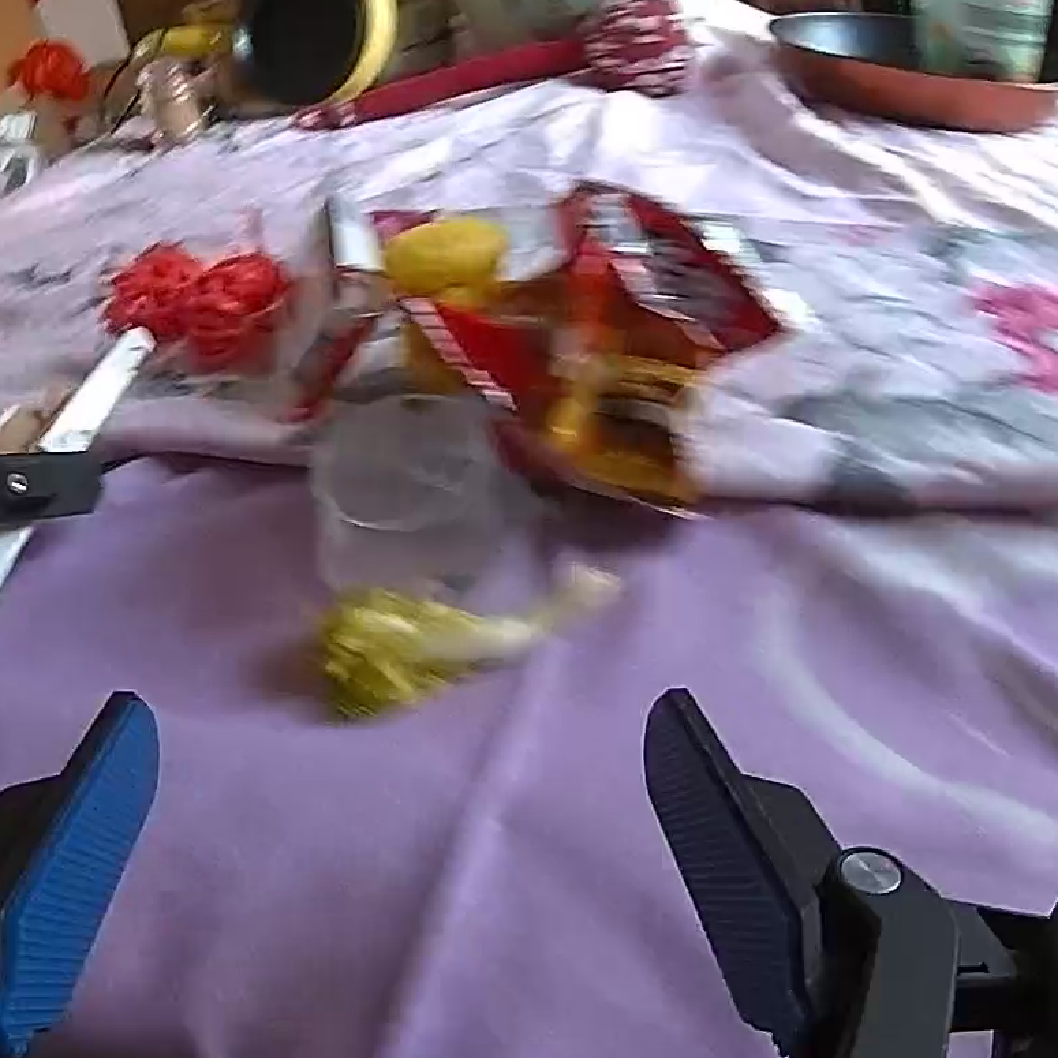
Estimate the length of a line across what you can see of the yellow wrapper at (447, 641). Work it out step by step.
Actual size: about 6.1 cm
Edge pixels: (319, 661), (574, 622)
Apparent size = sqrt((574 - 319)^2 + (661 - 622)^2) = 258 px
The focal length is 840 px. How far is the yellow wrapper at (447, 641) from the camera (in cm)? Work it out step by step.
Depth = focal length * actual size / apparent size = 840 * 6.1 / 258 = 19.9 cm
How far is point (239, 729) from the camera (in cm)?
18.2
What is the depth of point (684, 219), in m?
0.23
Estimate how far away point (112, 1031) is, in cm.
12.4
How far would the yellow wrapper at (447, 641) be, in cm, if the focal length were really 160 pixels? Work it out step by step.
Depth = focal length * actual size / apparent size = 160 * 6.1 / 258 = 3.8 cm
